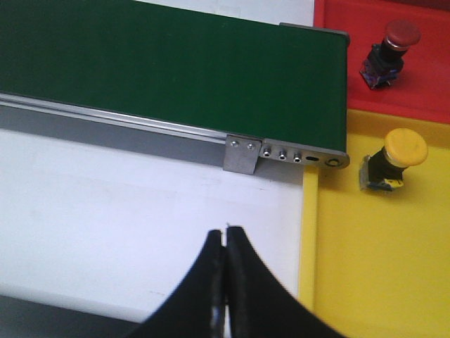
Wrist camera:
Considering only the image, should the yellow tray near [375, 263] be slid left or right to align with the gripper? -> left
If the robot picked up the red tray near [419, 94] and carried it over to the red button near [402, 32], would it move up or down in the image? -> up
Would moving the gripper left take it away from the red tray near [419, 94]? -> Yes
